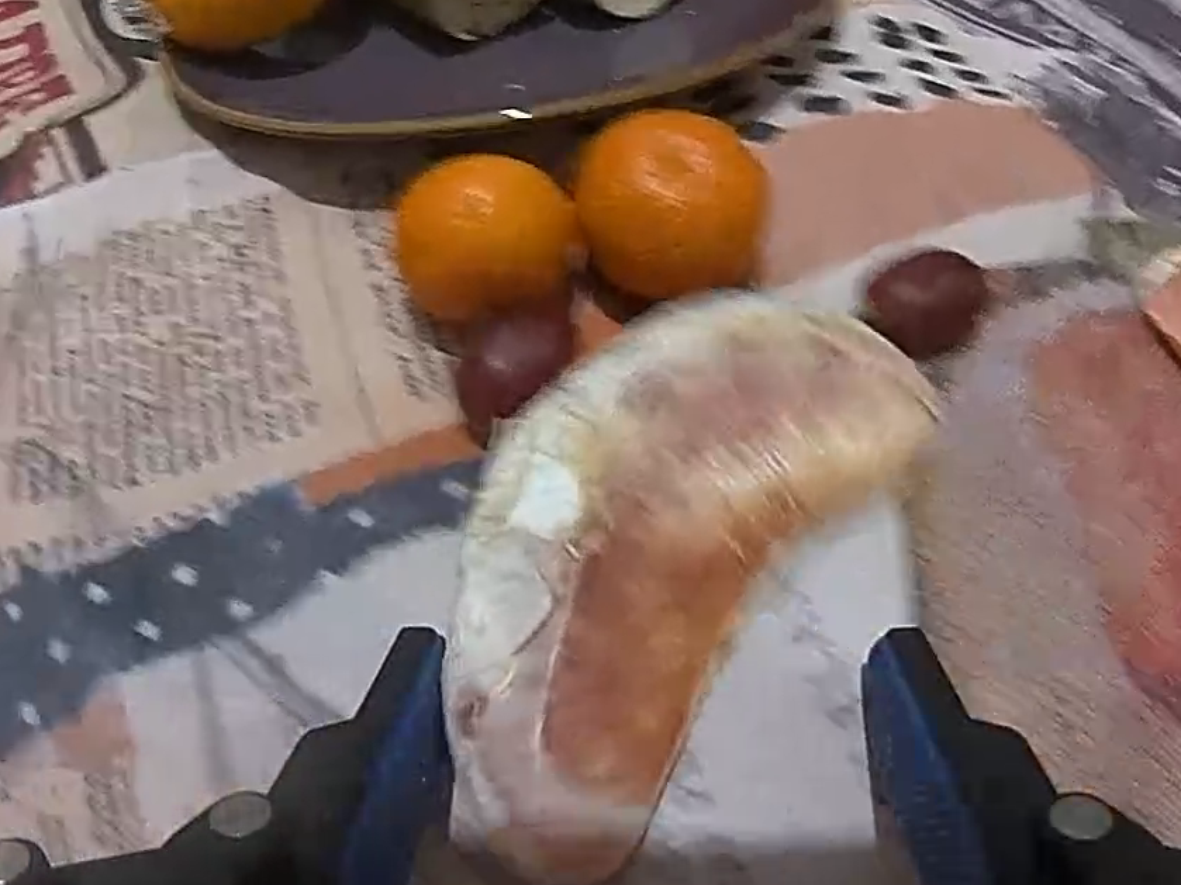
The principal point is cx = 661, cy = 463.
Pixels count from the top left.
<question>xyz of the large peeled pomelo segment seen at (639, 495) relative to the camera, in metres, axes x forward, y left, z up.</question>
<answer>0.119, 0.004, -0.009</answer>
